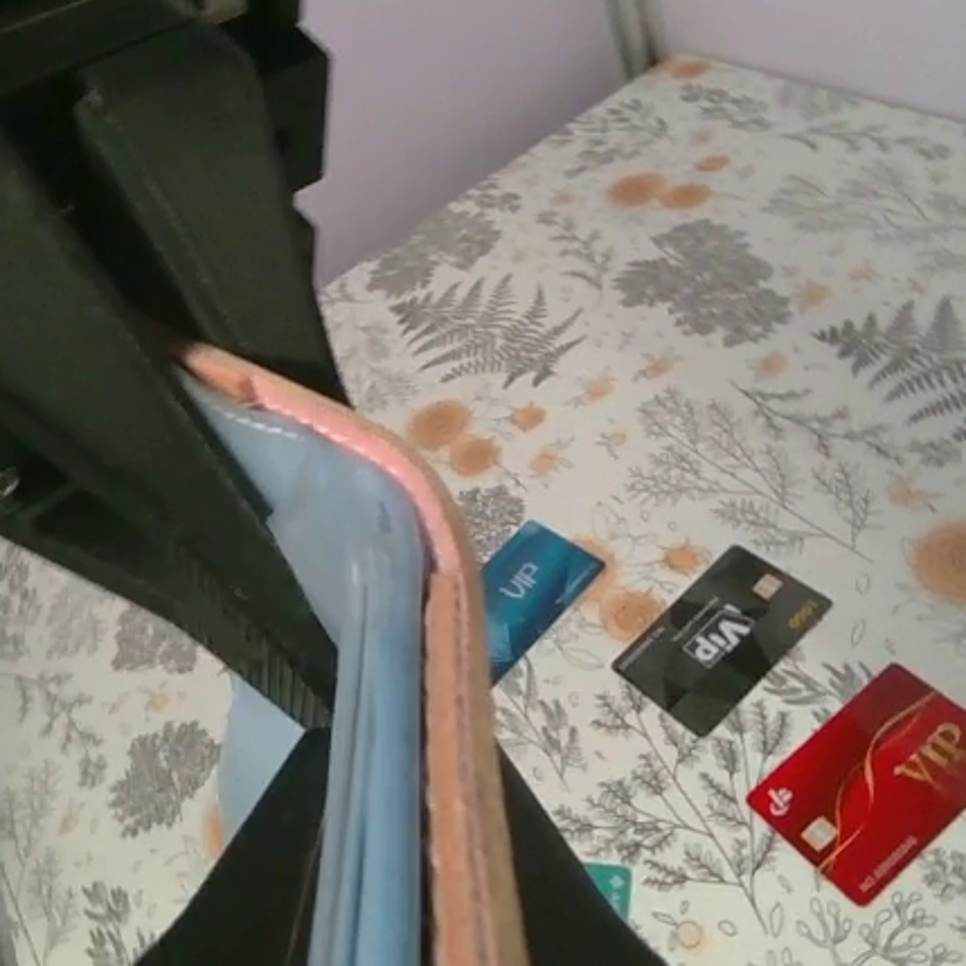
How far does the black card seen at (746, 611) sit from the gripper fingertips? Report lengths in mm. Answer: 371
If the end effector travels 90 mm straight along where it's pointed, does it stop short of the red card seen at (906, 757)? Answer: Yes
sideways move needed to align with the red card seen at (906, 757)? Report lengths in mm. Answer: right 187
